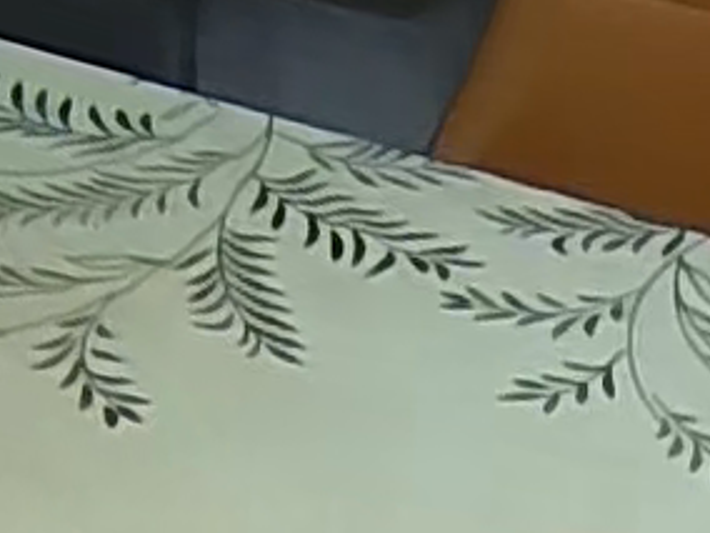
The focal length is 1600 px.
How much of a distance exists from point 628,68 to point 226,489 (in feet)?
2.647

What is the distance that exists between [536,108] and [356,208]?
0.651 meters

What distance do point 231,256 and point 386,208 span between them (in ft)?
0.287

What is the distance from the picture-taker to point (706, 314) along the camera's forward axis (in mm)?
721

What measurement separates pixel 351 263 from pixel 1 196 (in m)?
0.189

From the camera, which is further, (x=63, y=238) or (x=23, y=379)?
(x=63, y=238)

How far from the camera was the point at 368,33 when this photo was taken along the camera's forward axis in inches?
114.09

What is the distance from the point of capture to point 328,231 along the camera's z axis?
2.572ft

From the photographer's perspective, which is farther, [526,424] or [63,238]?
[63,238]

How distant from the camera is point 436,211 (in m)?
0.802

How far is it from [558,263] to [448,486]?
0.166 meters

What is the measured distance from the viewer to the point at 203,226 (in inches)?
31.04

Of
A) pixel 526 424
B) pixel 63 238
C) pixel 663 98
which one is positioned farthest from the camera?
pixel 663 98

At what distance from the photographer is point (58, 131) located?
883 mm

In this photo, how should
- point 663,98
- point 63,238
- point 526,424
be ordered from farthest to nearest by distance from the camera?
1. point 663,98
2. point 63,238
3. point 526,424

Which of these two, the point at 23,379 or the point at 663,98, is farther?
the point at 663,98

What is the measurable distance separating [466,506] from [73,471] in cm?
15.6

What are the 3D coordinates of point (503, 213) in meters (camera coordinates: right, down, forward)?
(0.074, -0.026, 0.797)

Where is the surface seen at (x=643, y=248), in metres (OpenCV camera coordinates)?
(0.139, -0.008, 0.765)

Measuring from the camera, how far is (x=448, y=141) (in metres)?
1.478

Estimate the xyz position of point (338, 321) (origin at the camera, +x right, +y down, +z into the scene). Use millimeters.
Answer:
(-7, 25, 724)

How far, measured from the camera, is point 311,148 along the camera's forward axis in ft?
2.789

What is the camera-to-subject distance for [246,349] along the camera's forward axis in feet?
2.304
